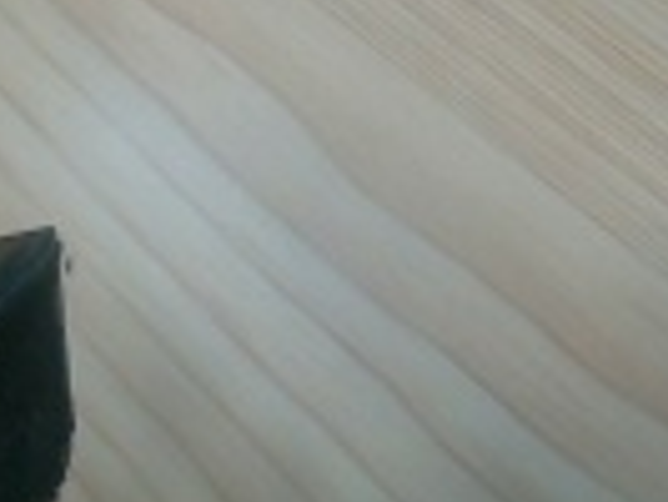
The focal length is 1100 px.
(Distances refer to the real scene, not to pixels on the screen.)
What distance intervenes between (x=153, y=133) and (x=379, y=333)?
0.142ft

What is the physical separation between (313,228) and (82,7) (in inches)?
1.97

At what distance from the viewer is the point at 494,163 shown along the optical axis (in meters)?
0.158

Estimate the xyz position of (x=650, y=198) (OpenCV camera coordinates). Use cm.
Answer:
(4.6, -0.8, 15.8)

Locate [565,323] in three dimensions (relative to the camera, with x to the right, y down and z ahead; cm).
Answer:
(3.1, 1.0, 14.6)

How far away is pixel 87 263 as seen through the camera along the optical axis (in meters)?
0.144

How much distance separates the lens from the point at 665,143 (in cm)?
16.3

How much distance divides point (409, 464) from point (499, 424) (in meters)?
0.013

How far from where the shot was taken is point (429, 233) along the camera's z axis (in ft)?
0.495

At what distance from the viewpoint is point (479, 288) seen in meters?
0.148

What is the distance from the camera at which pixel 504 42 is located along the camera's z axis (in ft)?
0.555

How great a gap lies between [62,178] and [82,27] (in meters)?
0.026

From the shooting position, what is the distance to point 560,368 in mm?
143

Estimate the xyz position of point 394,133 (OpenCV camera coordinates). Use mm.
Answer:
(9, -17, 159)

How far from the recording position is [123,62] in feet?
0.525

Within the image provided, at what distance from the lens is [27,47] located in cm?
16.0
